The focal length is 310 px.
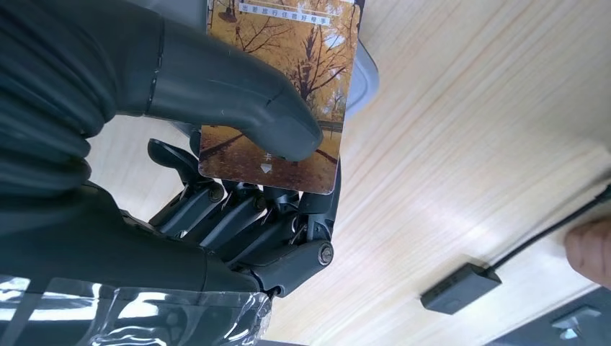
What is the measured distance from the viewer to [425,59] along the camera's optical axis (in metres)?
0.167

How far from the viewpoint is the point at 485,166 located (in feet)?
0.731

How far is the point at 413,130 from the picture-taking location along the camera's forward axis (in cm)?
19.5

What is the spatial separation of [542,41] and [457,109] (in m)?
0.053

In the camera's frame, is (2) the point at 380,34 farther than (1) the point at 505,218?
No

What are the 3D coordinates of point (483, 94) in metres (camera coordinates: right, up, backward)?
(0.107, 0.049, -0.185)

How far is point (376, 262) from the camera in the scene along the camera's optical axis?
283 mm

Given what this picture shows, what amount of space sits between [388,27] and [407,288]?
10.28 inches

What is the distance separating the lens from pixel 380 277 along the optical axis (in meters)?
0.300

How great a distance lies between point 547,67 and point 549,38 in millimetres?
18

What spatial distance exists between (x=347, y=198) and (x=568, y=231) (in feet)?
0.736

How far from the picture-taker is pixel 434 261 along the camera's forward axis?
294mm

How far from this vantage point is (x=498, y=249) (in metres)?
0.294

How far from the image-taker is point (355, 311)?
0.339m

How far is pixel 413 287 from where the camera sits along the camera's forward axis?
1.053ft

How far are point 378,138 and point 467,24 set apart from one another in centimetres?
7.5

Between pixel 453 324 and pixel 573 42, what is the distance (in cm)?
34.3

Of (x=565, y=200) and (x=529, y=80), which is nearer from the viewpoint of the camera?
(x=529, y=80)

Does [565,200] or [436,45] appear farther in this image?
[565,200]

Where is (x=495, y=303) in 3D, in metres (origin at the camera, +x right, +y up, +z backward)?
(0.228, -0.151, -0.368)

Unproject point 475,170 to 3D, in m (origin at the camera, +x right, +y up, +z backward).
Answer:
(0.123, 0.005, -0.224)
